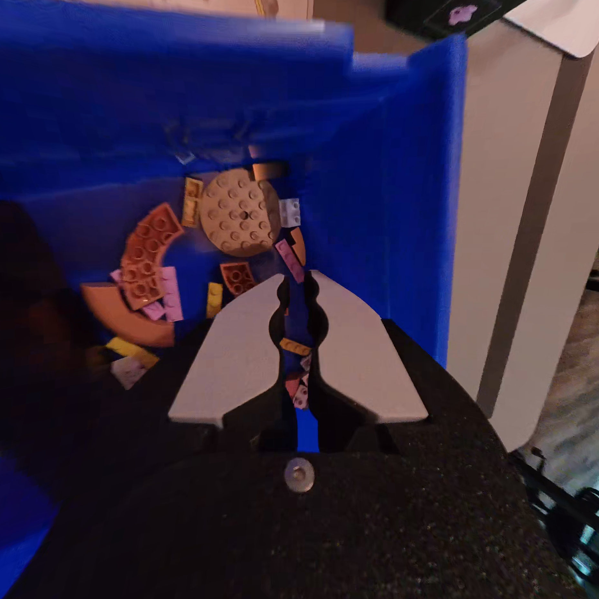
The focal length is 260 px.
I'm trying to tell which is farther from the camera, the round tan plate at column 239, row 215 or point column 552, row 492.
point column 552, row 492
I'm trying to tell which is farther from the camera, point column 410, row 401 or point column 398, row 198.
point column 398, row 198
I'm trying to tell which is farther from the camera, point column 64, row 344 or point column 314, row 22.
point column 64, row 344
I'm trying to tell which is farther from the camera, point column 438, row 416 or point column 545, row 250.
point column 545, row 250
